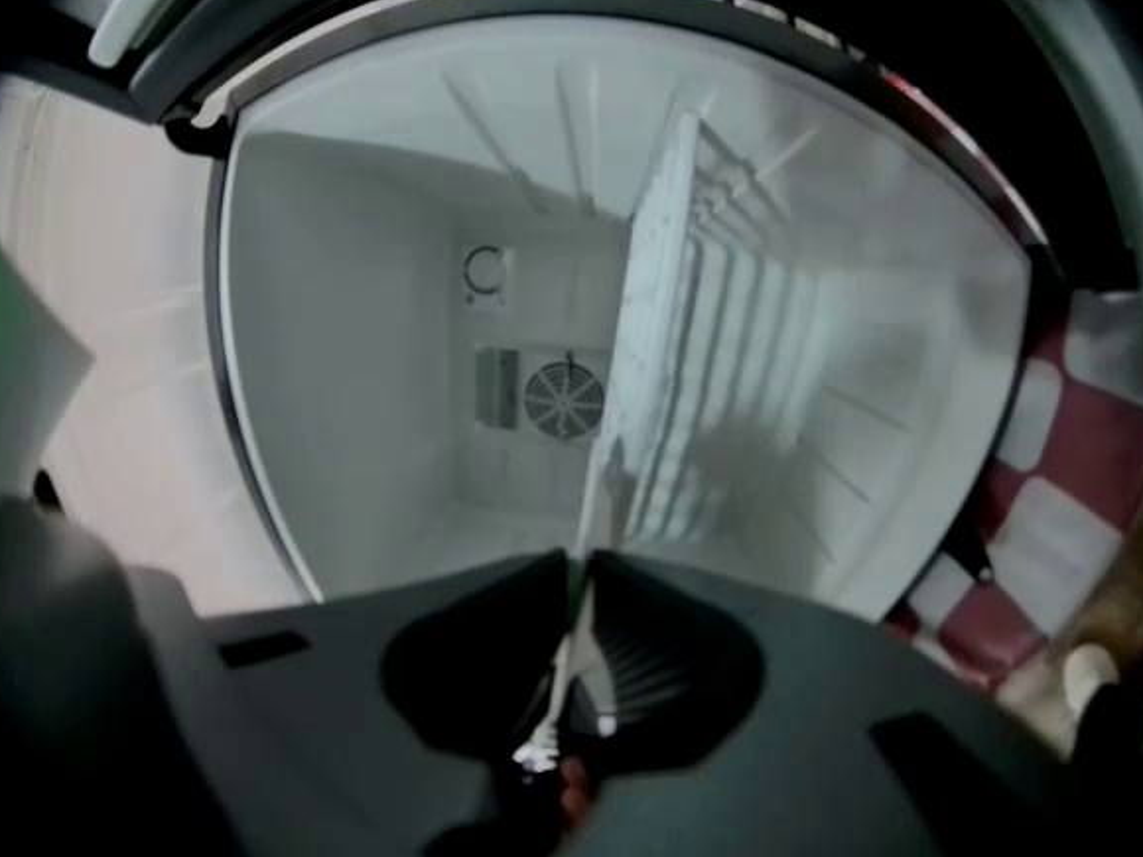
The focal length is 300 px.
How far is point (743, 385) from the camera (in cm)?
28.7
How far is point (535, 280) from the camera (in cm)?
26.3
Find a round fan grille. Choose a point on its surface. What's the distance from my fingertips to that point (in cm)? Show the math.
Where the fingertips would meet: pixel (557, 550), depth ≈ 10.7 cm
Round fan grille: pixel (564, 400), depth ≈ 29.1 cm
Ahead = object depth - fingertip depth = 29.1 - 10.7 = 18.4 cm
Right of the fingertips ≈ -0.4 cm
Down from the fingertips ≈ -6.4 cm
Straight-line distance = sqrt(ahead^2 + right^2 + down^2) = sqrt(18.4^2 + (-0.4)^2 + (-6.4)^2) = 19.5 cm
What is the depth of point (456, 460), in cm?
33.7
